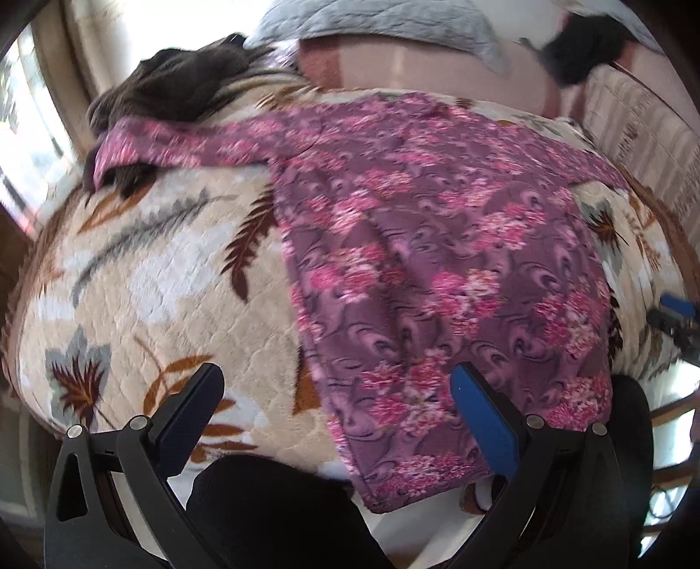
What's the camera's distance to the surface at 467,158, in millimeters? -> 306mm
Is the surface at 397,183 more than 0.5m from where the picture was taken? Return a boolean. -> False
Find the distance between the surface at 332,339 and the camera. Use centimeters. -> 17.3cm
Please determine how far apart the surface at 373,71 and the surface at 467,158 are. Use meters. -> 0.407m
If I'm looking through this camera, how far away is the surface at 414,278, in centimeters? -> 20.3cm
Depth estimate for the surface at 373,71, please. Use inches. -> 19.6in
